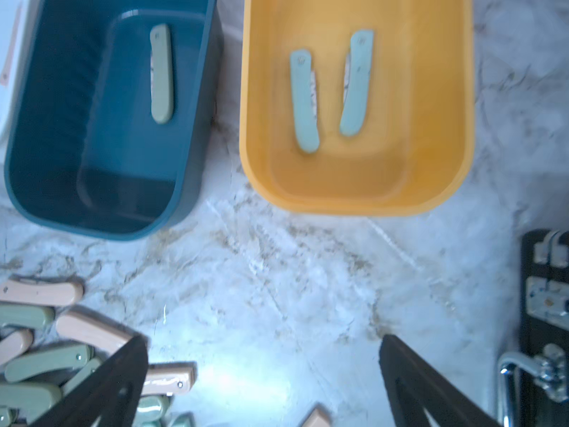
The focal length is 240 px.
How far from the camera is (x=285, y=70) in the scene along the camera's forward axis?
0.247 metres

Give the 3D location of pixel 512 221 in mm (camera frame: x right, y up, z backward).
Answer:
(204, -7, -234)

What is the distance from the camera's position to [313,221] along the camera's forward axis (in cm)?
24.0

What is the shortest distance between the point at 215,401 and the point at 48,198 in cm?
24.4

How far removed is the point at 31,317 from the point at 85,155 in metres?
0.171

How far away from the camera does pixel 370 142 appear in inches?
9.43

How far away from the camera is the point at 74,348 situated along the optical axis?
0.753 ft

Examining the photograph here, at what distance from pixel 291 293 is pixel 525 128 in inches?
10.16

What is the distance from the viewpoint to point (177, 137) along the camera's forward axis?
9.72 inches

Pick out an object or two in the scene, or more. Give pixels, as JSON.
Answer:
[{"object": "yellow box", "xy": [357, 199]}]

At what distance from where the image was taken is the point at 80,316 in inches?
9.21

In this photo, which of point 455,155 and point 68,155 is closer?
point 455,155

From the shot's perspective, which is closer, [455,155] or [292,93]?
[455,155]

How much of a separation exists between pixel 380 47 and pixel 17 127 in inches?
13.40

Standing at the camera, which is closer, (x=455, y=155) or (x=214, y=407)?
(x=455, y=155)

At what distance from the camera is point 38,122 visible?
0.203 m

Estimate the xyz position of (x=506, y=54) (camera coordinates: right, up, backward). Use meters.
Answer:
(0.208, 0.140, -0.244)

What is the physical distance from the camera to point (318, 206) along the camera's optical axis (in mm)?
174
